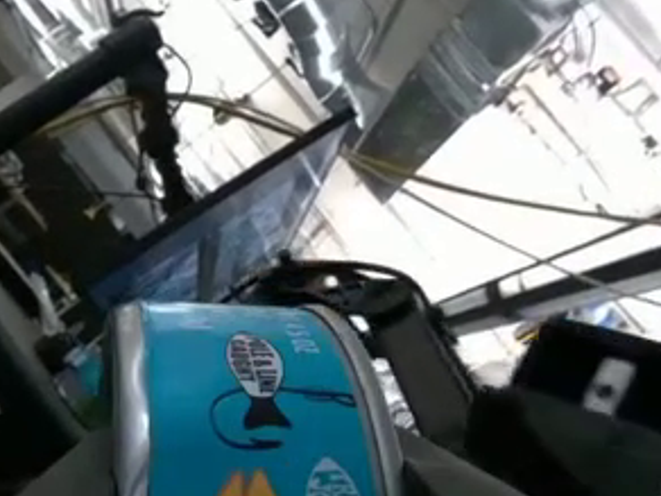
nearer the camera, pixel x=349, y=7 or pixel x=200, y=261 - pixel x=200, y=261
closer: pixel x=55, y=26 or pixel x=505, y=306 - pixel x=505, y=306
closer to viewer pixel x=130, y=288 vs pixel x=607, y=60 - pixel x=130, y=288
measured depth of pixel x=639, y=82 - 2.95m
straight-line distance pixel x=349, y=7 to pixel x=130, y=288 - 3.39m
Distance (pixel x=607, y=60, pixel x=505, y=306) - 1.10m
